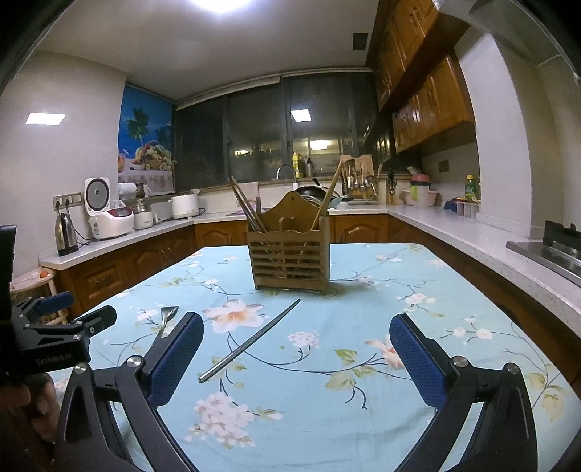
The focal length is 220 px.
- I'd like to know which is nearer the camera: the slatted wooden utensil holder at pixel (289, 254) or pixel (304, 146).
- The slatted wooden utensil holder at pixel (289, 254).
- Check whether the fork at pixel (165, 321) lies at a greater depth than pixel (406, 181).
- No.
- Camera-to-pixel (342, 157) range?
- 1.83 m.
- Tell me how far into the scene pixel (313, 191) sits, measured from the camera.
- 1.56 m.
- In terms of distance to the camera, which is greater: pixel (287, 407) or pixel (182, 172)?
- Pixel (182, 172).
